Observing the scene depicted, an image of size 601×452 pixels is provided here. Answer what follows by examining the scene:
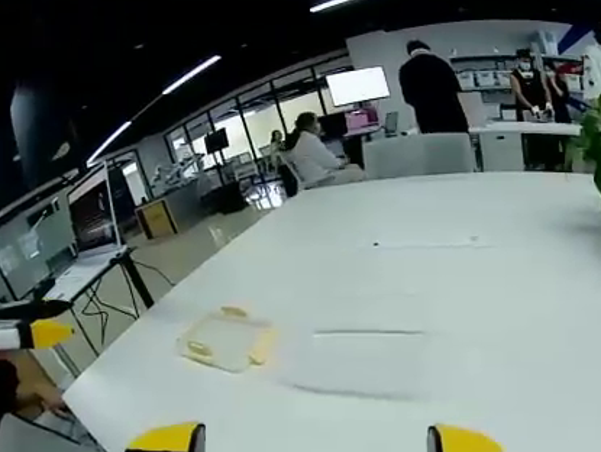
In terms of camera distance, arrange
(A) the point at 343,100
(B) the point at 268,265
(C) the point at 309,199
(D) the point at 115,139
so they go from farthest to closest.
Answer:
1. (D) the point at 115,139
2. (A) the point at 343,100
3. (C) the point at 309,199
4. (B) the point at 268,265

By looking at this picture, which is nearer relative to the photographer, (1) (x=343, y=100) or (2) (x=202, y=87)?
(1) (x=343, y=100)

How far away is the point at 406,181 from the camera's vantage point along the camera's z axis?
103.7 centimetres

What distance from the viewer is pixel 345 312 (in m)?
0.446

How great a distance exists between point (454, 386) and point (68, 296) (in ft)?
2.657

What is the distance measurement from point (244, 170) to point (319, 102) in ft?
6.276

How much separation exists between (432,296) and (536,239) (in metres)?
0.273

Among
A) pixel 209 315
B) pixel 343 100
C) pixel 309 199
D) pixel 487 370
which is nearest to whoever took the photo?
pixel 487 370

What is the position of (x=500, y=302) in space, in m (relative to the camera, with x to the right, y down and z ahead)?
(0.279, 0.095, 0.349)

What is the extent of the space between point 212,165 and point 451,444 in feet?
19.113

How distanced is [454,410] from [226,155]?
609.4 centimetres

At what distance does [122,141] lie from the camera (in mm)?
5340

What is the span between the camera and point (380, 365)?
0.323 meters

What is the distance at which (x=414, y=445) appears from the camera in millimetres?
211

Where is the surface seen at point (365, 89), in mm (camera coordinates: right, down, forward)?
(650, -1455, 2912)

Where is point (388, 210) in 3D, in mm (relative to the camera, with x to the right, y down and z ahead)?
(239, -46, 809)

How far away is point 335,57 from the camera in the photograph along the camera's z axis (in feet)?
16.403

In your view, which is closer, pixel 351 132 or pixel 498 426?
pixel 498 426

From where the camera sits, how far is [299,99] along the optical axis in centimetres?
547.8

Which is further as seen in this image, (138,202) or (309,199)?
(138,202)

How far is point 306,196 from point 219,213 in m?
4.241

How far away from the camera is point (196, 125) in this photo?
5692mm

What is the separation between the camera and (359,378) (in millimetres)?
313
